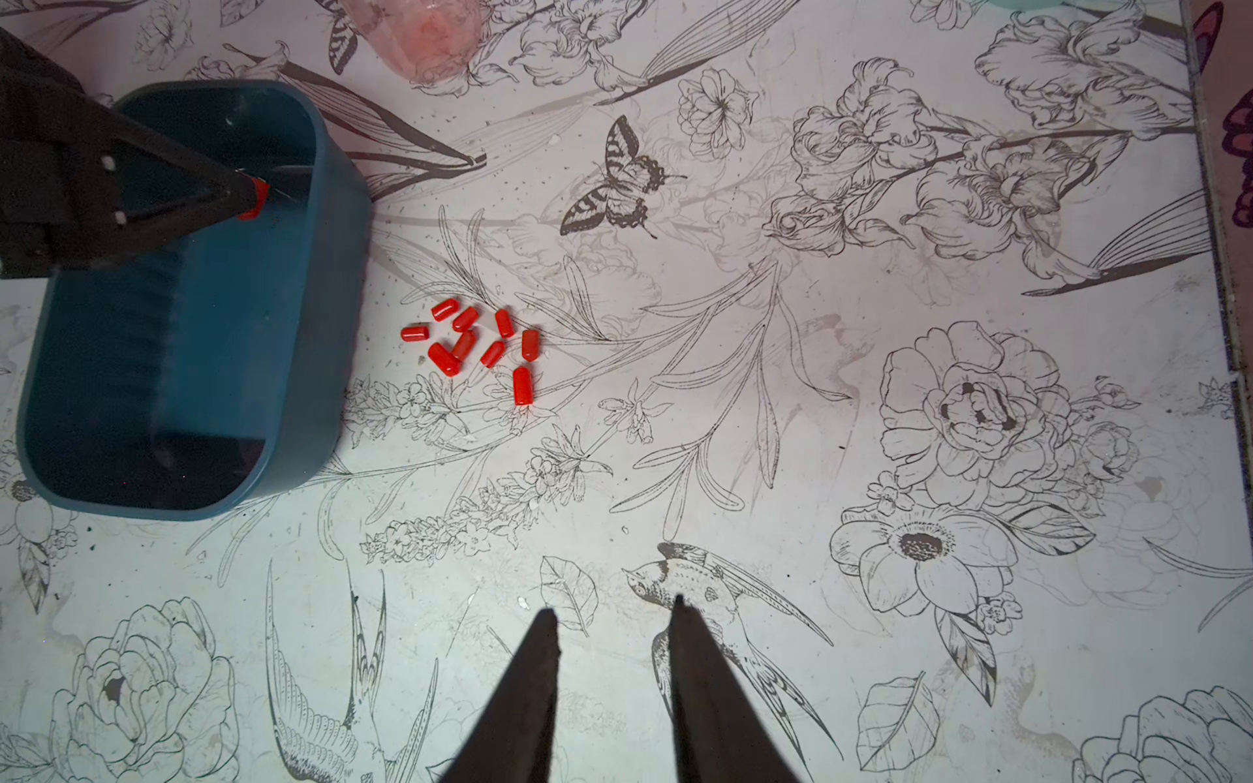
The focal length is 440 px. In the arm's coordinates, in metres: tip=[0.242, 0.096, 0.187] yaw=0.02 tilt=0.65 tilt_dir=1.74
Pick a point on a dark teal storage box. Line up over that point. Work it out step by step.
Dark teal storage box: pixel (189, 370)
Spot straight below the gripper: (648, 528)
Offset right in the image ≈ -0.332 m
Offset up in the image ≈ 0.096 m
Image right, in the arm's axes = (cos(yaw), sin(yaw)) = (cos(0.02), sin(0.02)) = (1.000, 0.020)
Image up, in the arm's axes = (-sin(yaw), cos(yaw)) = (-0.020, 1.000)
Move = offset right × image right + offset up × image up = -0.332 × (1.000, 0.020) + 0.096 × (-0.020, 1.000) = (-0.334, 0.089) m
Goal = tip + move = (0.242, 0.096) + (-0.334, 0.089) = (-0.092, 0.185) m
Length of the move = √((-0.334)² + 0.089²) = 0.346 m
Lined up before the move (within 0.02 m)? 0.346 ≥ 0.02, so no
